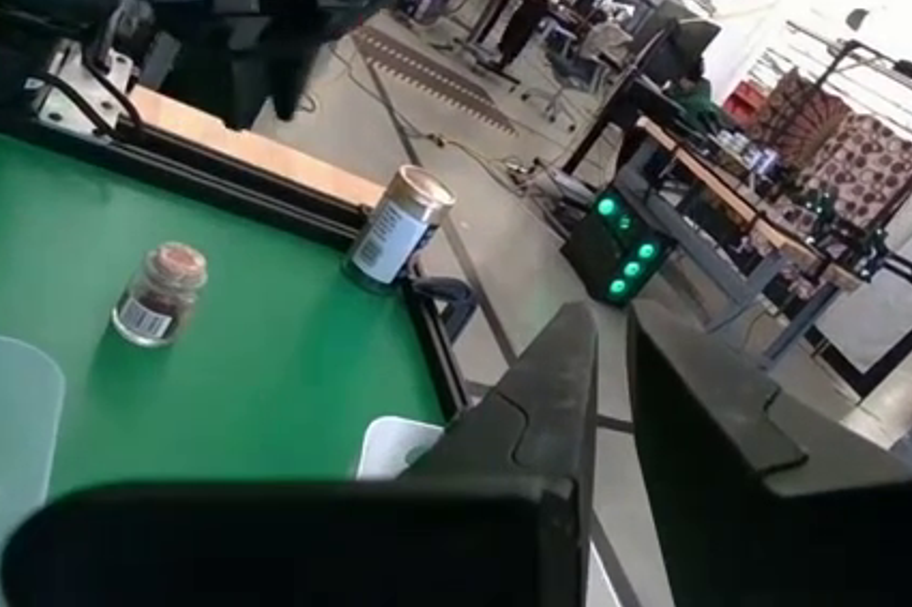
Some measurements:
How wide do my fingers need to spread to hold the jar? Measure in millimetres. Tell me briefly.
The real width of the jar is roughly 42 mm.

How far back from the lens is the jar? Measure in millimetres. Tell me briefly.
Looking through the camera, the jar is about 426 mm away.

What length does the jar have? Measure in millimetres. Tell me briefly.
In real life, the jar is about 69 mm long.

